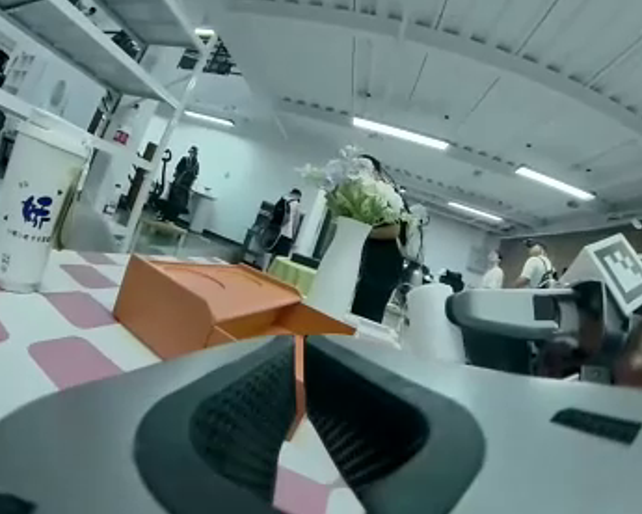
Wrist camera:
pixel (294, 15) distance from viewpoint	190.0 cm.
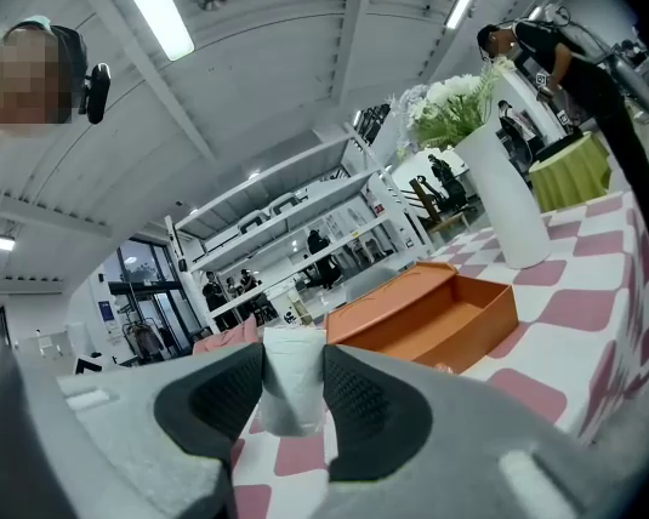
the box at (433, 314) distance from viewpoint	29.6 cm.
